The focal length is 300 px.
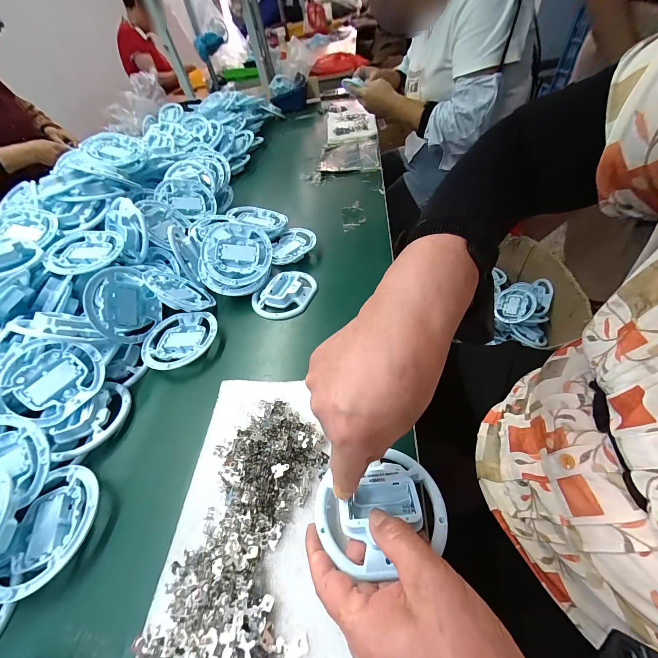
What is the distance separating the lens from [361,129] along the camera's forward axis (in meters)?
0.899

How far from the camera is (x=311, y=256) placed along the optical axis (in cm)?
56.7

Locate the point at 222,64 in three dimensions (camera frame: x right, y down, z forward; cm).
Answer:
(-59.6, -147.6, 168.0)

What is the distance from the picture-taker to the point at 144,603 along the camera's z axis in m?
0.251

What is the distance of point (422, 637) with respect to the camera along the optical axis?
0.155m

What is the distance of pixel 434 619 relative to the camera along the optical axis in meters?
0.158

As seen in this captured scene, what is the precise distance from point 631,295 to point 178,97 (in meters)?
2.455

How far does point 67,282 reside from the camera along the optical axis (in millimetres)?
449

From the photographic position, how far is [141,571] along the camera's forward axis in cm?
27.0

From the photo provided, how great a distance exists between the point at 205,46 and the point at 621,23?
68.77 inches

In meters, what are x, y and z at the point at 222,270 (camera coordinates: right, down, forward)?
(-0.168, -0.092, 0.474)

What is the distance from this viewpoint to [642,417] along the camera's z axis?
0.211 metres

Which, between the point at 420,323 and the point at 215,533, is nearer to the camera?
the point at 420,323

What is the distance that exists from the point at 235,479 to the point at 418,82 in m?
0.939

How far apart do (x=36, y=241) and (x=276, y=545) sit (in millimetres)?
583

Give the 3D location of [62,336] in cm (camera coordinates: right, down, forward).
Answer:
(-31.5, 0.9, 35.6)

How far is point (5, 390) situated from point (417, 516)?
1.486 ft

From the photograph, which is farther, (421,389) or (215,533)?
(215,533)

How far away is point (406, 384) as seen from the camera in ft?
0.576

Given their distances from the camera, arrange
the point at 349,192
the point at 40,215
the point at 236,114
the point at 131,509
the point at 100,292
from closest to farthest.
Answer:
the point at 131,509 → the point at 100,292 → the point at 40,215 → the point at 349,192 → the point at 236,114

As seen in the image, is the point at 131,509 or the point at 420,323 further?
the point at 131,509

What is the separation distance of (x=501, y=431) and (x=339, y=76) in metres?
1.682

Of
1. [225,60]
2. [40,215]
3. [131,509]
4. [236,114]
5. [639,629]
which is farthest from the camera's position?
[225,60]
